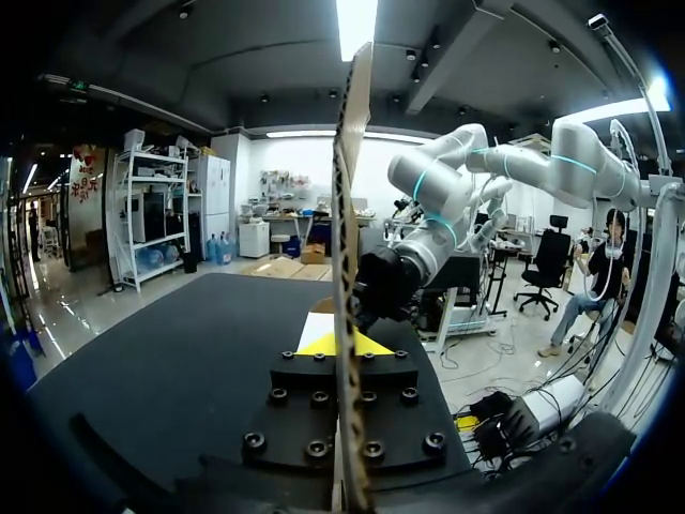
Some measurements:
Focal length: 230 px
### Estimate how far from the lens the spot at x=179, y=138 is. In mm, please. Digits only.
2674

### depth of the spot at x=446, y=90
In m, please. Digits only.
3.175

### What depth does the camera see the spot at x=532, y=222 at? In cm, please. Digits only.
453.8

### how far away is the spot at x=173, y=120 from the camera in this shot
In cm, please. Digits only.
274.8

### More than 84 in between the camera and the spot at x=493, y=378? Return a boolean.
false

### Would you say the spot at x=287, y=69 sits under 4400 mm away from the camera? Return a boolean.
true

